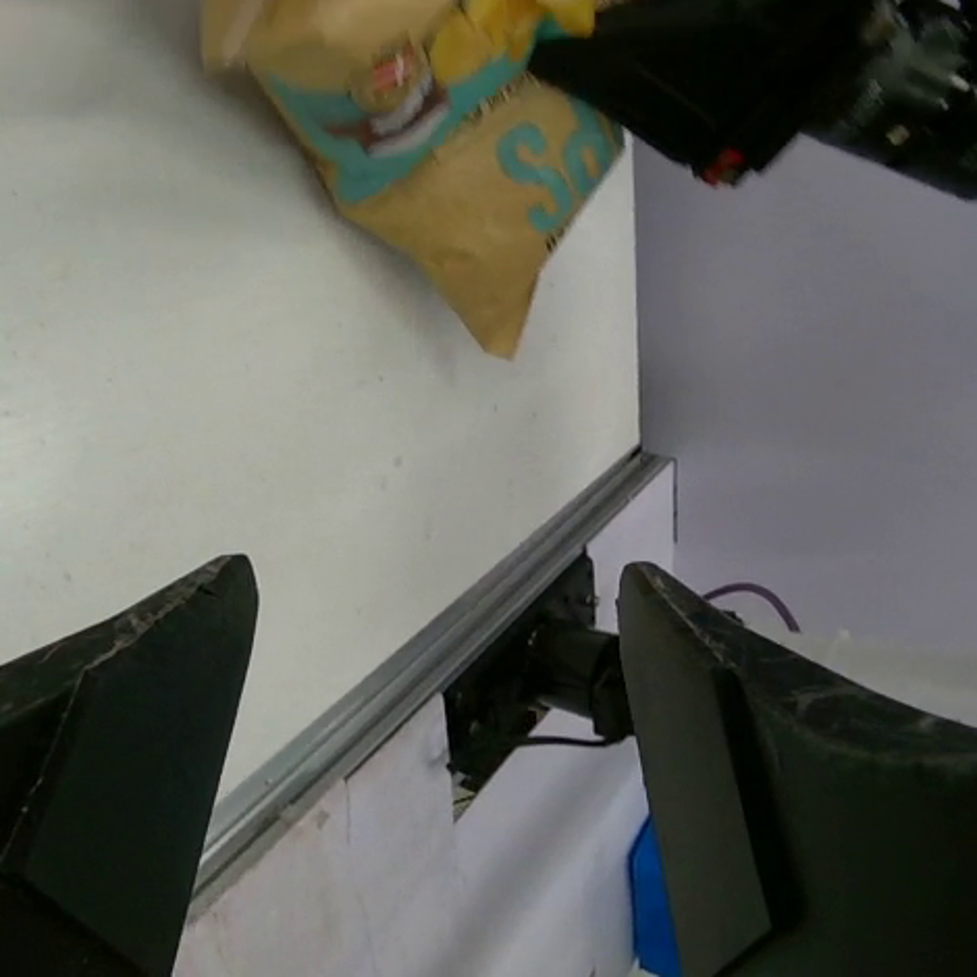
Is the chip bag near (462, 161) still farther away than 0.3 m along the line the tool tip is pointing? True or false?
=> false
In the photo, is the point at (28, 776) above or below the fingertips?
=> below
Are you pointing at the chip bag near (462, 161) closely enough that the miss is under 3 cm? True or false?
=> false
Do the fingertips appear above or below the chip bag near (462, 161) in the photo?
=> below
